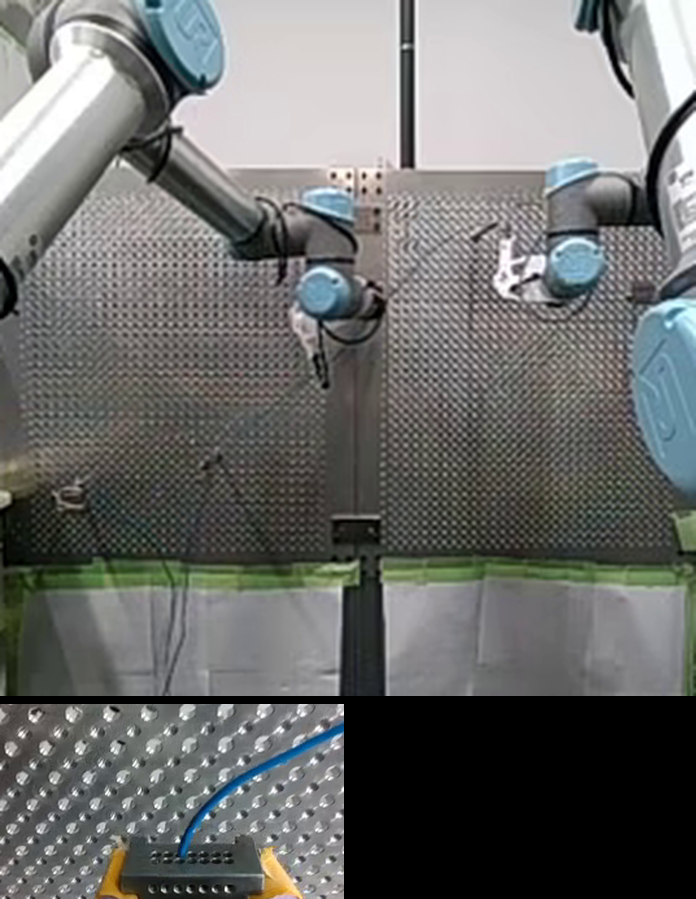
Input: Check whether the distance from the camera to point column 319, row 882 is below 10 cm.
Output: No.
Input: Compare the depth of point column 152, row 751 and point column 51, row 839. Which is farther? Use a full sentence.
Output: Seen from the camera, of point column 152, row 751 and point column 51, row 839 the further one is point column 51, row 839.
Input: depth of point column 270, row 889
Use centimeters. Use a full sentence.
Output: Seen from the camera, point column 270, row 889 lies at a depth of 11.3 cm.
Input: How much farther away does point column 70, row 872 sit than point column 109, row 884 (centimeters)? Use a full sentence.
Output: Behind point column 109, row 884, at a greater camera distance, sits point column 70, row 872, by 17.0 cm.
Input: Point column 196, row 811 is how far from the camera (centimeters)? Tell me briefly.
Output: Point column 196, row 811 sits 24.3 cm from the camera.
